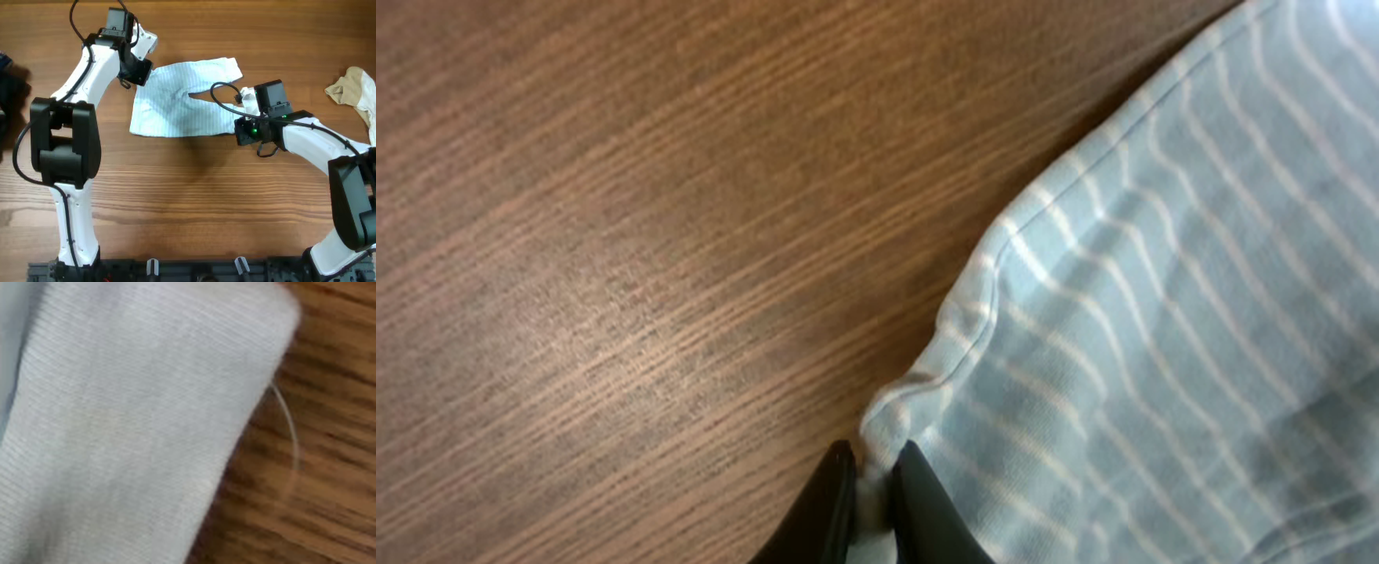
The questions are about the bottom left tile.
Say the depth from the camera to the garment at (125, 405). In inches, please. About 3.6 inches.
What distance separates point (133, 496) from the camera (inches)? It's roughly 3.7 inches from the lens.
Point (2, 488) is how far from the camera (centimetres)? That's 9.2 centimetres.
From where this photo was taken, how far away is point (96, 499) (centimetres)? Roughly 9.4 centimetres.
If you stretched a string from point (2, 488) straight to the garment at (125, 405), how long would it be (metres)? The distance is about 0.022 metres.
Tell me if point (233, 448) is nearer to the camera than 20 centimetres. Yes.
